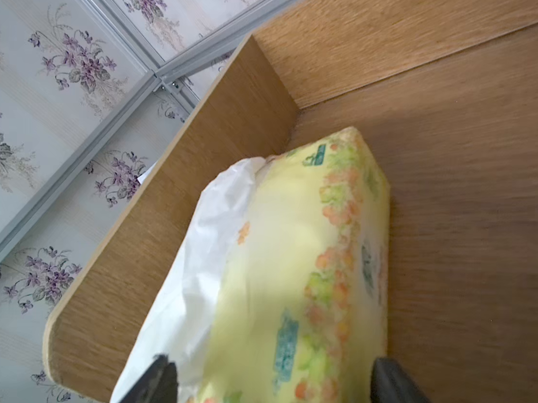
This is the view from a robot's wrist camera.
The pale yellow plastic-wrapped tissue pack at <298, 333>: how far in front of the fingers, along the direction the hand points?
0.009 meters

